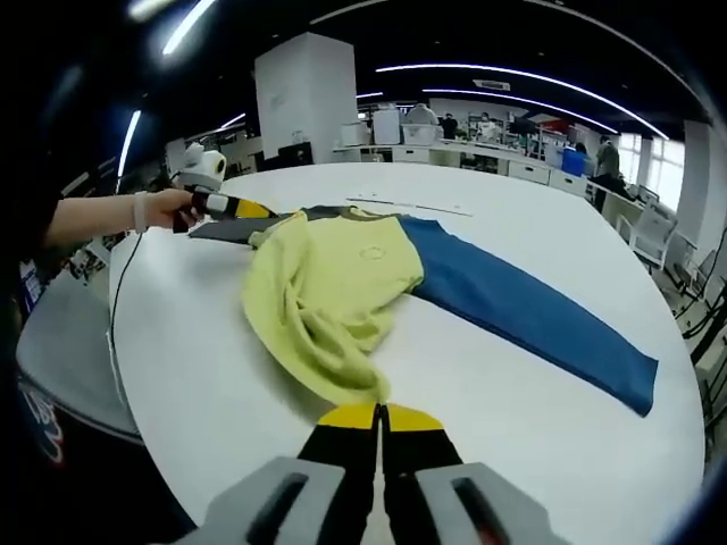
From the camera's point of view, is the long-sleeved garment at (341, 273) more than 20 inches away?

no

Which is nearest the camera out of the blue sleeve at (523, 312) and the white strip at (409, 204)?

blue sleeve

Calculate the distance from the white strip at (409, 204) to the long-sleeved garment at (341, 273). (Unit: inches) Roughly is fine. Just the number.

11

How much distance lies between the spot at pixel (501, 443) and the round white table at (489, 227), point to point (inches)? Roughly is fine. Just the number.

14

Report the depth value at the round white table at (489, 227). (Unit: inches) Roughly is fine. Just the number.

15

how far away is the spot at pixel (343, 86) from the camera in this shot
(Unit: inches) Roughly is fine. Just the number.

92

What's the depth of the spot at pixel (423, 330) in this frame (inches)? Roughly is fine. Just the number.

8

